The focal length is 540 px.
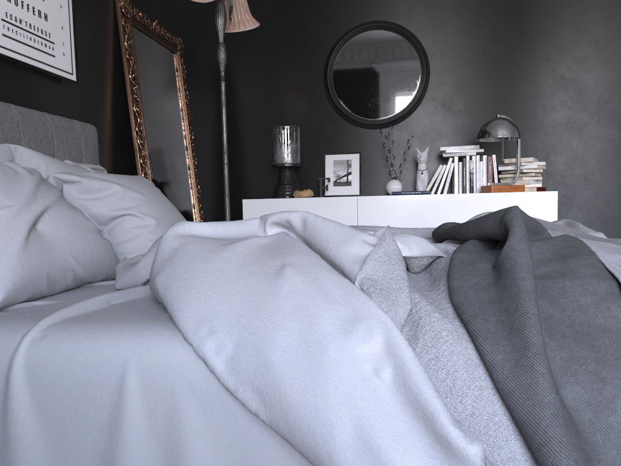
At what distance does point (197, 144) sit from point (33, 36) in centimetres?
227

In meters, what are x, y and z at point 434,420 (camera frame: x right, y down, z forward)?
(0.20, 0.28, 0.85)

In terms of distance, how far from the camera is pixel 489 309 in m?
1.01

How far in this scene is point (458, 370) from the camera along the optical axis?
0.94 metres

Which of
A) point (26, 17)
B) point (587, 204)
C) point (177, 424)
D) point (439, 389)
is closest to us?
point (439, 389)

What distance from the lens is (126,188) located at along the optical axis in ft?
7.25

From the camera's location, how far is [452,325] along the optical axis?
1.01 meters

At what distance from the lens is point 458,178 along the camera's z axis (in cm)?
438

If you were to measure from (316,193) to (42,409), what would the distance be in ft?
12.8

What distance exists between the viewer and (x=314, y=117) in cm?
485

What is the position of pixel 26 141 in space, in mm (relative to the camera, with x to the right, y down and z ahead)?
(-1242, -447, 2356)

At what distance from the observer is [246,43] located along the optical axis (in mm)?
4891

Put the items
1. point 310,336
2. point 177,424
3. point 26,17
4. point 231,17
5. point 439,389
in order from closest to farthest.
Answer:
point 439,389 < point 310,336 < point 177,424 < point 26,17 < point 231,17

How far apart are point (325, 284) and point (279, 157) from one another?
360 centimetres

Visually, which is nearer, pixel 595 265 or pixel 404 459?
pixel 404 459

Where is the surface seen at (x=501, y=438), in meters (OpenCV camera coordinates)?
(0.30, 0.31, 0.86)

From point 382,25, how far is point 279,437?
14.1 feet

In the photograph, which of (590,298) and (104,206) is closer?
(590,298)

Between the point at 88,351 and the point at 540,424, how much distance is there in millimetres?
872

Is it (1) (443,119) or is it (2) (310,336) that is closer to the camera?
(2) (310,336)

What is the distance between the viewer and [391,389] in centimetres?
93

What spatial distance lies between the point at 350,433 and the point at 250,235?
691 millimetres

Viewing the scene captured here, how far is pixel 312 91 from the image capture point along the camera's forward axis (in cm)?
483
